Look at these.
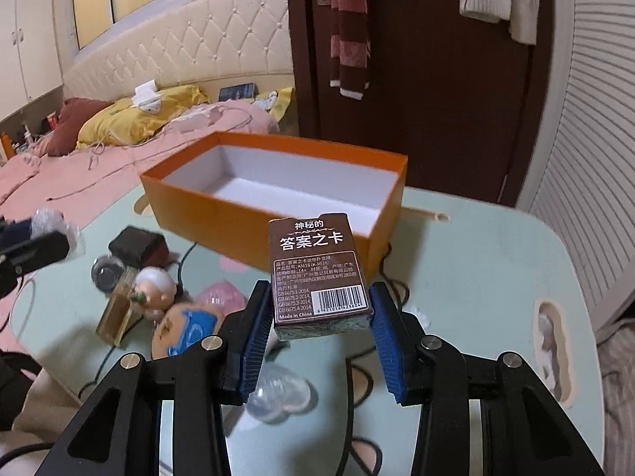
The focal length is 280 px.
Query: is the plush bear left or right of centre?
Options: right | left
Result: left
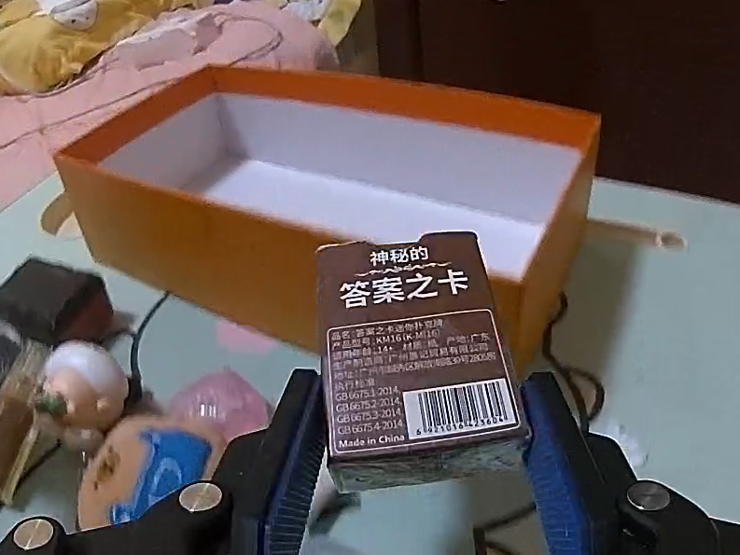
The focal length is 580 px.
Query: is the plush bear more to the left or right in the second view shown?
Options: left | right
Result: left
